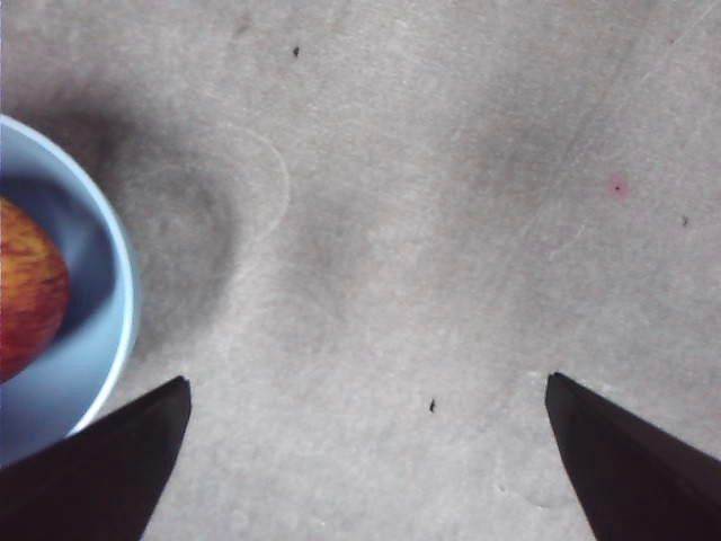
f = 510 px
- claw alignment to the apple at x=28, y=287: Left: 11 cm and up: 1 cm.
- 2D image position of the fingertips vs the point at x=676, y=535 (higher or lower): Higher.
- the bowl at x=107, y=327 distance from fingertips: 12 cm.
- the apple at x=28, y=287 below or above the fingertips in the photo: Above.
